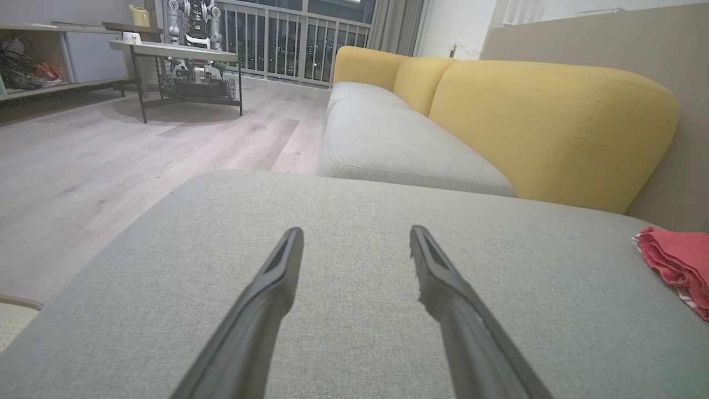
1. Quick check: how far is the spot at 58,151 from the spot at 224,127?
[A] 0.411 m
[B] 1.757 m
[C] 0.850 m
C
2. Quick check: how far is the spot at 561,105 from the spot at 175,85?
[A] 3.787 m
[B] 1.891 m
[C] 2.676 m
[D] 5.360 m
C
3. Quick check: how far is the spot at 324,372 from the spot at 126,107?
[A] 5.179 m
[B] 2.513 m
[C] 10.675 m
B
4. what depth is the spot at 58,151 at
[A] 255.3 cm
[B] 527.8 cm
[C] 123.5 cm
C
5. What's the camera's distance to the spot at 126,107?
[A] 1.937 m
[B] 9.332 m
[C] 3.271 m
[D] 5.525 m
A
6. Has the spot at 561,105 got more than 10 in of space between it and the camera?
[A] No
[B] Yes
B
